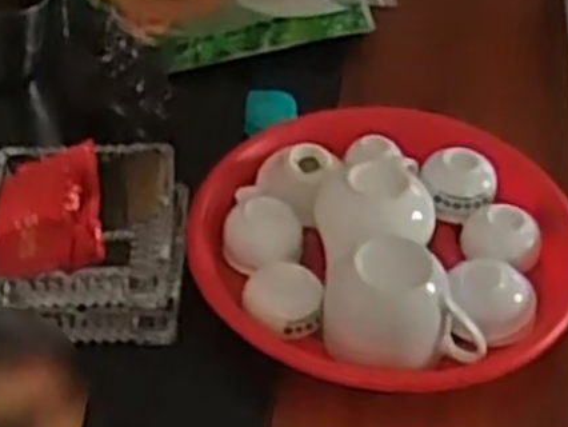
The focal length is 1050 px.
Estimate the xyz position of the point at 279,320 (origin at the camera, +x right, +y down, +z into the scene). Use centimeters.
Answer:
(-0.3, 6.6, 66.1)

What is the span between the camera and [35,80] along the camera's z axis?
2.839 feet

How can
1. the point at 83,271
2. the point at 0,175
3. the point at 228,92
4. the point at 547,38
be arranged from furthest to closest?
the point at 547,38 > the point at 228,92 > the point at 0,175 > the point at 83,271

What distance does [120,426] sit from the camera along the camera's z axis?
0.64m

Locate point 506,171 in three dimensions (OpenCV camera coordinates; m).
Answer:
(0.156, -0.030, 0.751)

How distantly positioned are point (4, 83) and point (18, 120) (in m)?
0.04

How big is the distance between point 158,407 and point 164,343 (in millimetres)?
43

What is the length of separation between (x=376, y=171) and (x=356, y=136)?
0.09 metres

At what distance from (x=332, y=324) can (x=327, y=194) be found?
8.8 centimetres

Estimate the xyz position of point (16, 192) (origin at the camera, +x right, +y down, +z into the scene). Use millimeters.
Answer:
(-173, -13, 673)

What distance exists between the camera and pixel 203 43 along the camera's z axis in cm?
86.8

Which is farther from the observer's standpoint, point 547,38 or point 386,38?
point 547,38

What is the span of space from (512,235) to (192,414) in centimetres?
24.0

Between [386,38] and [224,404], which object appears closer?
[224,404]

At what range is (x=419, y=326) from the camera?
0.65 metres

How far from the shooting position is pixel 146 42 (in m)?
0.88

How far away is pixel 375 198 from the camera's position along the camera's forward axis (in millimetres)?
670

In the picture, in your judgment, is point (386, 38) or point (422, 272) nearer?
point (422, 272)

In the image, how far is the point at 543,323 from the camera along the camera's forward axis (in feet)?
2.14

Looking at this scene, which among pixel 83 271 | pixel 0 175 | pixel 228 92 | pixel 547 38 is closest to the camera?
pixel 83 271

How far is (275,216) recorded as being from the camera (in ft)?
2.32

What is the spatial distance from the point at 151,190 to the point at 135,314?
92 millimetres

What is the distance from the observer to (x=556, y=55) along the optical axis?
133.9 centimetres
